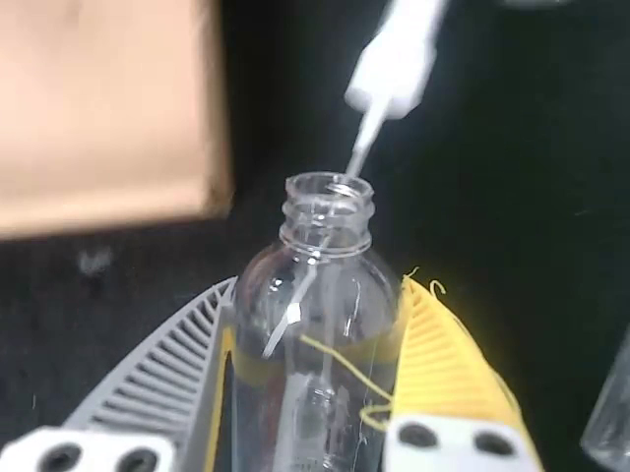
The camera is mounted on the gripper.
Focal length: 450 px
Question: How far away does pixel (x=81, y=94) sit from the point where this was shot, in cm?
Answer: Around 17.5 cm.

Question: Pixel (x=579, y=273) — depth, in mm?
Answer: Around 174 mm.

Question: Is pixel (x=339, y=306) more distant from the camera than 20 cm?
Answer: No.

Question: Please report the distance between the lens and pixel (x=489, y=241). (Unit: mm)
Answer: Around 175 mm.

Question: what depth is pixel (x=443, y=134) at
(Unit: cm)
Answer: Around 17.5 cm.

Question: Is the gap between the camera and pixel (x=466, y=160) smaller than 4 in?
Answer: No.

